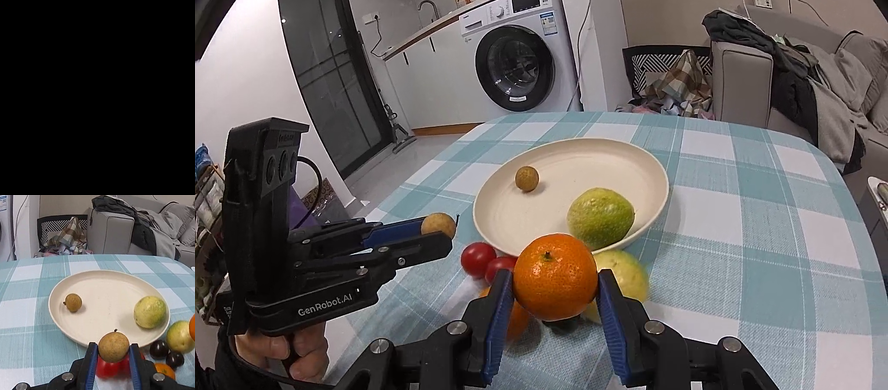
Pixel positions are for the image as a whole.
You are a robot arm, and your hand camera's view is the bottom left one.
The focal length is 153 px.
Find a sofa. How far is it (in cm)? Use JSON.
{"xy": [110, 235], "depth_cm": 88.3}
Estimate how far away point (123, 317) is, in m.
0.250
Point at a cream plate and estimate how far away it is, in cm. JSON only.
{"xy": [107, 291], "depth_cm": 29.7}
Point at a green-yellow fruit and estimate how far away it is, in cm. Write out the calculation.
Position in the image: (150, 312)
Opposite edges: (151, 295), (151, 329)
Span in pixels = 329 - 295 = 34 px
Real span ≈ 4.9 cm
Depth = focal length × real span / span in pixels = 153 × 4.9 / 34 = 22.1 cm
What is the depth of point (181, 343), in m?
0.182
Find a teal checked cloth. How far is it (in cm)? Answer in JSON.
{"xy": [5, 326], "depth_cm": 19.9}
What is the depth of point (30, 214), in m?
0.845
